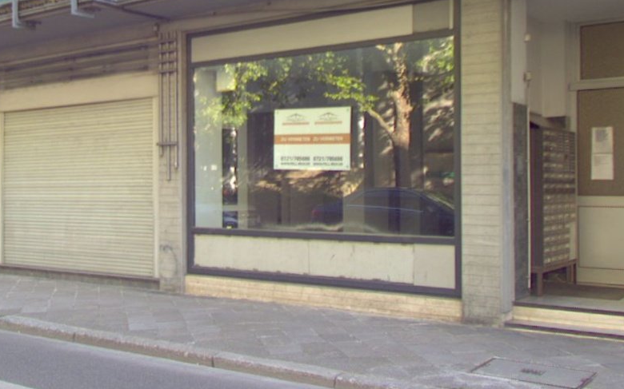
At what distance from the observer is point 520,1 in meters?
8.69

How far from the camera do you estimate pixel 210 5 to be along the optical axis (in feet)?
31.6

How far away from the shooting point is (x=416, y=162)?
17.0 metres

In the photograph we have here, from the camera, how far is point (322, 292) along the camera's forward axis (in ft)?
30.8

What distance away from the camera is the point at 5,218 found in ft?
40.1

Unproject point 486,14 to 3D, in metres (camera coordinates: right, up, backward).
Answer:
(1.67, 1.73, -8.33)

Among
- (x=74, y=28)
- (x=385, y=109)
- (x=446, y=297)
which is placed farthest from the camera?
(x=385, y=109)

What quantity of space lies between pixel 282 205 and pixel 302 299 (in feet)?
37.4

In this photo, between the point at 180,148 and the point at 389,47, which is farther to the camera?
the point at 180,148

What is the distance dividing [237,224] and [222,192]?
3.48 feet

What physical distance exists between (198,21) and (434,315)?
4509 millimetres

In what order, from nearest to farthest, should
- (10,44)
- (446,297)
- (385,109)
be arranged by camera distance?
(446,297), (10,44), (385,109)

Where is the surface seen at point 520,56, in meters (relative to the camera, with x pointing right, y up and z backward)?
(2.05, 1.36, -8.67)

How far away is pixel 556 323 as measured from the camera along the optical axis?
27.4 ft

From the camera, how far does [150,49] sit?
10608mm

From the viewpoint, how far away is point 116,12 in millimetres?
9775

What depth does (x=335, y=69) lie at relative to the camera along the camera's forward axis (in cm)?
1082

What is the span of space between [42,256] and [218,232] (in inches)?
133

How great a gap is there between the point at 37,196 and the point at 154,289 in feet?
9.08

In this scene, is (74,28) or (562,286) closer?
(562,286)

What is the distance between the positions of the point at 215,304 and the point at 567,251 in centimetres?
427

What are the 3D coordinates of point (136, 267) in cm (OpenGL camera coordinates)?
(-241, -100, -1083)

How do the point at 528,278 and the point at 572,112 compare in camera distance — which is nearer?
the point at 528,278
